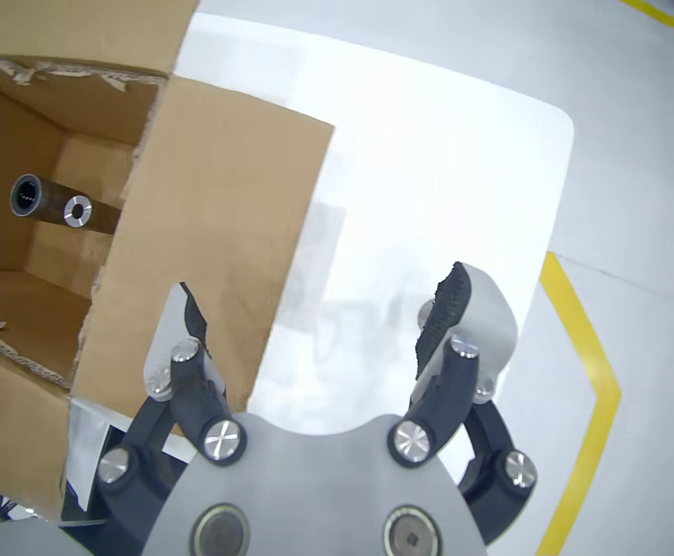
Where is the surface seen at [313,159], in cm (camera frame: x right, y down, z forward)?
(-0.9, -7.0, 16.3)

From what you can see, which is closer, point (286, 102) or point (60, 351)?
point (60, 351)

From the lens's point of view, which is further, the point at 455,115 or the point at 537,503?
the point at 537,503

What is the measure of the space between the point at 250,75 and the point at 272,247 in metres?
0.311

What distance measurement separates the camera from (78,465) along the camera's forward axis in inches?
21.05

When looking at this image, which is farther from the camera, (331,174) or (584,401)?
(584,401)

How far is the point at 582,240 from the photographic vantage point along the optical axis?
2.839 feet

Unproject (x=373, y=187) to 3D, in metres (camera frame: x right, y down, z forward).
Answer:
(0.057, -0.099, 0.310)

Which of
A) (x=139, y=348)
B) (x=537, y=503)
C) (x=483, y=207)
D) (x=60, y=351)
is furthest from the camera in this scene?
(x=537, y=503)

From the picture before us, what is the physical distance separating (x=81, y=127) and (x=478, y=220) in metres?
0.528

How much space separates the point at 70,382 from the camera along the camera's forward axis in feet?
0.533

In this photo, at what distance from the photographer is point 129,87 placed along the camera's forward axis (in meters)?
0.180

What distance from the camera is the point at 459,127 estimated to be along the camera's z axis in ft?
0.997

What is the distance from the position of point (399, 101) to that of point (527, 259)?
0.254m

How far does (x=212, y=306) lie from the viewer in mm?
159

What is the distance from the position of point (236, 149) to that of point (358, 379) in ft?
0.893

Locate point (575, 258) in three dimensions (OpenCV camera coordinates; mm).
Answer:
(927, -33, 858)

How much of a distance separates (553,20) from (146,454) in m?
1.835

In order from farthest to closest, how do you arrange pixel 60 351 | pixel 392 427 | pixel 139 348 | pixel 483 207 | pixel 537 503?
pixel 537 503 → pixel 483 207 → pixel 60 351 → pixel 139 348 → pixel 392 427

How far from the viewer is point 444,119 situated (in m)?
0.306

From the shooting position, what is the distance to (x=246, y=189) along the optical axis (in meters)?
0.161

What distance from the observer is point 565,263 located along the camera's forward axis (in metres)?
0.860

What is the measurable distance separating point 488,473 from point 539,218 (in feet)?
1.102
